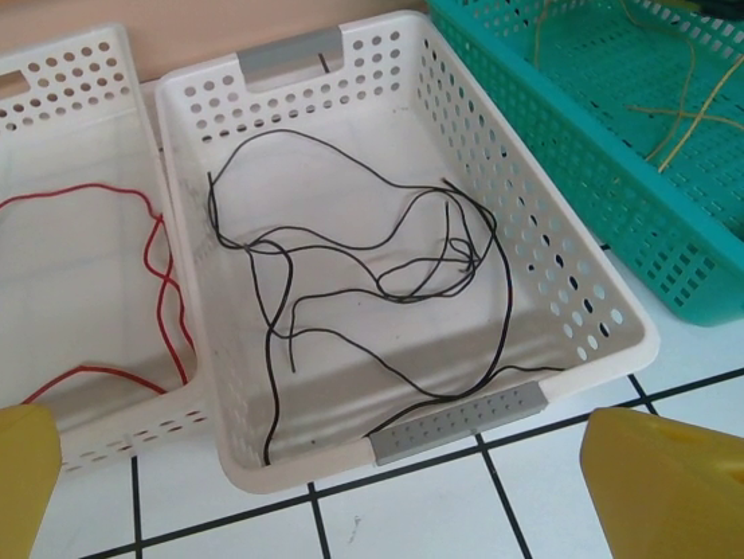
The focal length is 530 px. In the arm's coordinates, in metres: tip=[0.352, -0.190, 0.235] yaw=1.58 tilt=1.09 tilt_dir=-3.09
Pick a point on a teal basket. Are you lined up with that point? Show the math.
Teal basket: pixel (673, 223)
Where the gripper would land if it went straight down: (350, 558)
Error right in the image ≈ 0.172 m
Error up in the image ≈ 0.137 m
Image right, in the arm's axes = (cos(yaw), sin(yaw)) = (cos(1.58), sin(1.58)) = (-0.009, 1.000)
Image up, in the arm's axes = (-sin(yaw), cos(yaw)) = (-1.000, -0.009)
Move = error right × image right + error up × image up = 0.172 × (-0.009, 1.000) + 0.137 × (-1.000, -0.009) = (-0.139, 0.171) m
Target = tip + move = (0.352, -0.190) + (-0.139, 0.171) = (0.213, -0.019) m
Distance to move = √((-0.139)² + 0.171²) = 0.220 m
Lined up (within 0.02 m)? 0.220 ≥ 0.02, so no
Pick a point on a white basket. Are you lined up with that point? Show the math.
White basket: pixel (404, 108)
Where the gripper would land if it went straight down: (350, 558)
Error right in the image ≈ 0.059 m
Error up in the image ≈ 0.328 m
Image right, in the arm's axes = (cos(yaw), sin(yaw)) = (cos(1.58), sin(1.58)) = (-0.009, 1.000)
Image up, in the arm's axes = (-sin(yaw), cos(yaw)) = (-1.000, -0.009)
Move = error right × image right + error up × image up = 0.059 × (-0.009, 1.000) + 0.328 × (-1.000, -0.009) = (-0.329, 0.056) m
Target = tip + move = (0.352, -0.190) + (-0.329, 0.056) = (0.023, -0.134) m
Distance to move = √((-0.329)² + 0.056²) = 0.334 m
Lined up (within 0.02 m)? 0.334 ≥ 0.02, so no
